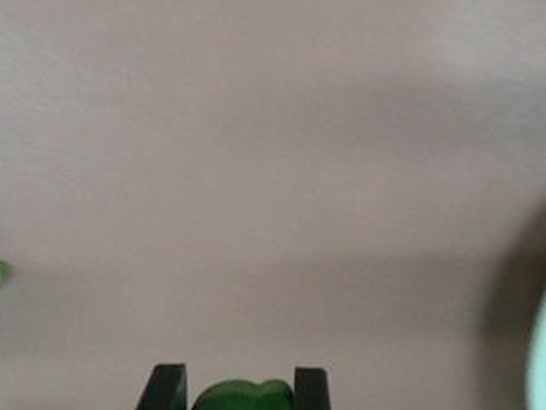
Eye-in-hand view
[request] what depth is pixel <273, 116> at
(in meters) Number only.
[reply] 0.290
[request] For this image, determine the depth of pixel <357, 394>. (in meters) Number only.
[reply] 0.312
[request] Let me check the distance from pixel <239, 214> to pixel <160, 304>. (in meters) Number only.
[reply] 0.051
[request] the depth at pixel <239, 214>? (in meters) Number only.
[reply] 0.296
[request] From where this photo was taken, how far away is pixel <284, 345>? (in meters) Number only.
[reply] 0.306
